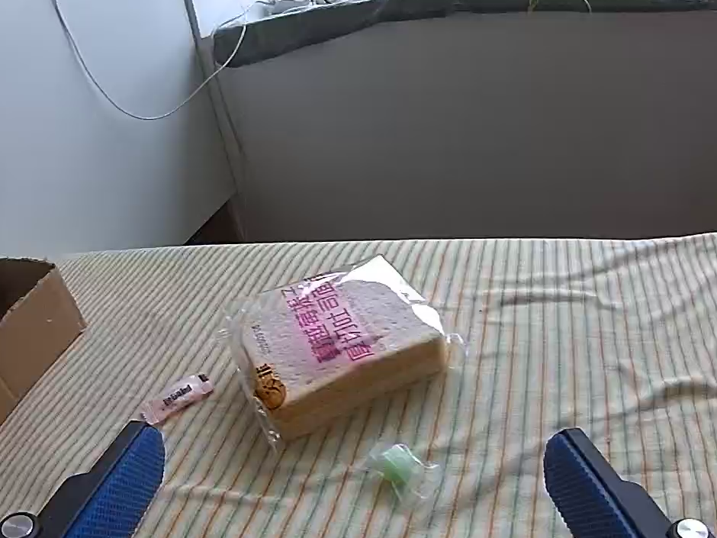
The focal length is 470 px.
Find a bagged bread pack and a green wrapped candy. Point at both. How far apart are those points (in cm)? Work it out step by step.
Bagged bread pack: pixel (341, 349), depth ~ 24.3 cm
Green wrapped candy: pixel (396, 467), depth ~ 20.5 cm
Gap across the image ~ 5.7 cm
Depth gap = 24.3 - 20.5 = 3.8 cm
Total distance = sqrt(gap across the image**2 + depth gap**2) = sqrt(5.7**2 + 3.8**2) = 6.9 cm
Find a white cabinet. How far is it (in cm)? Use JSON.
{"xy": [5, 104], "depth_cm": 40.3}
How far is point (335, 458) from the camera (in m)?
0.227
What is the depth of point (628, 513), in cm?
6.7
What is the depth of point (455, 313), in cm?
29.9
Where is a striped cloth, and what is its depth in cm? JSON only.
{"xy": [577, 349], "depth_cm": 25.3}
